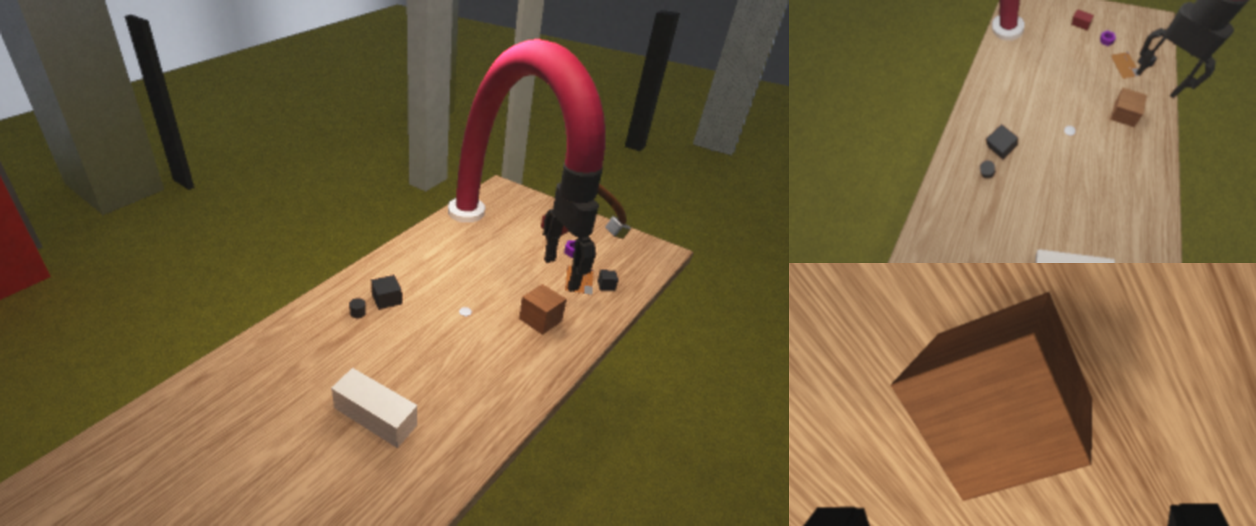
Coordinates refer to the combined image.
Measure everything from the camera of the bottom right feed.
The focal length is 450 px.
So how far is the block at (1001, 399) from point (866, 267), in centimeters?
9.7 cm
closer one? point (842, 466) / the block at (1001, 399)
The block at (1001, 399)
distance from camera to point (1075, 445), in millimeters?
171 mm
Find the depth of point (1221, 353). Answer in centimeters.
20.5 cm
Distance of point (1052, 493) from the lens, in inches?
10.1 in
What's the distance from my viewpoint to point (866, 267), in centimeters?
21.2 cm
